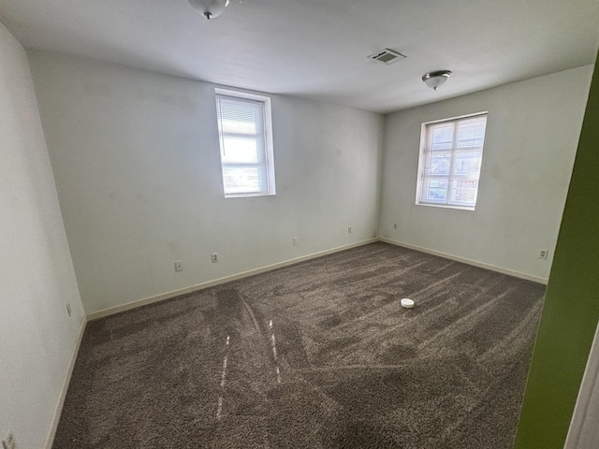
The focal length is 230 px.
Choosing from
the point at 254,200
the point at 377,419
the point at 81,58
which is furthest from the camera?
the point at 254,200

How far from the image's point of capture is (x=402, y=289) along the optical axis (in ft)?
9.27

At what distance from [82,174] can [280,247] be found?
238cm

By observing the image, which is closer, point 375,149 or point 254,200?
point 254,200

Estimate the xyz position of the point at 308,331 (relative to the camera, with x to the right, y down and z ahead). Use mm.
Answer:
(80, 967, 2109)

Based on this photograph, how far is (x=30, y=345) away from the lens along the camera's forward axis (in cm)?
126

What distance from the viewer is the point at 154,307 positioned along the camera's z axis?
2.55 metres

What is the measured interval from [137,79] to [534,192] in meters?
4.67

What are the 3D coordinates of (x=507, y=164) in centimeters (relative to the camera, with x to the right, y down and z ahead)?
(274, -79, 308)

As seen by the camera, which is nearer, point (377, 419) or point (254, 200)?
point (377, 419)

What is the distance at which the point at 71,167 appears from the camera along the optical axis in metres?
2.12

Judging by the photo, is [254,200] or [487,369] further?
[254,200]

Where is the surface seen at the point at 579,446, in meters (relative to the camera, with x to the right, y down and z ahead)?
(0.53, 0.42, 0.44)

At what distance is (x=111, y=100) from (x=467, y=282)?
4.41m

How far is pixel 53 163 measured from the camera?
204 centimetres

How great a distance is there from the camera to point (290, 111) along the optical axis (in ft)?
11.1

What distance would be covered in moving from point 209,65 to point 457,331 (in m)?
3.38

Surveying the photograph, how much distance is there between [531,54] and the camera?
218cm

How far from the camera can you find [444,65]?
93.6 inches

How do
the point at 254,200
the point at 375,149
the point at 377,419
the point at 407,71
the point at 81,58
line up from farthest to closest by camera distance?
the point at 375,149 > the point at 254,200 > the point at 407,71 > the point at 81,58 > the point at 377,419

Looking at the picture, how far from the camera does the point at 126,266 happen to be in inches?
97.2

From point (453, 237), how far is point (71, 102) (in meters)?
4.95

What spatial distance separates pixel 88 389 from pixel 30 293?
0.76 meters
